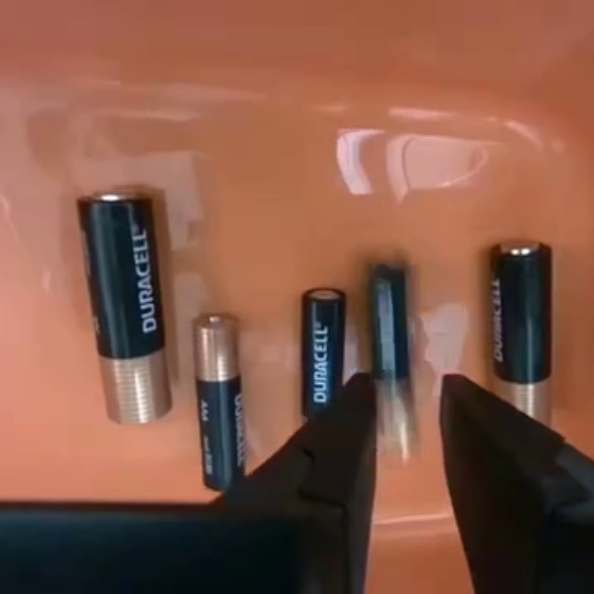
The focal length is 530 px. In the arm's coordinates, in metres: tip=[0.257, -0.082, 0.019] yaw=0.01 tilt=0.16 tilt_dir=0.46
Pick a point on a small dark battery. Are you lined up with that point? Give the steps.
Small dark battery: at (322, 324)
Spot straight below the gripper: (392, 350)
Gap right in the image ≈ -0.017 m
Gap up in the image ≈ 0.008 m
Image right, in the arm's axes = (cos(yaw), sin(yaw)) = (cos(0.01), sin(0.01)) = (1.000, 0.010)
Image up, in the arm's axes = (-sin(yaw), cos(yaw)) = (-0.010, 1.000)
Move = gap right * image right + gap up * image up = -0.017 * (1.000, 0.010) + 0.008 * (-0.010, 1.000) = (-0.017, 0.008) m
Goal = tip + move = (0.257, -0.082) + (-0.017, 0.008) = (0.240, -0.074) m
Length of the move = sqrt((-0.017)^2 + 0.008^2) = 0.019 m
Lined up (within 0.02 m)? 0.019 < 0.02, so yes
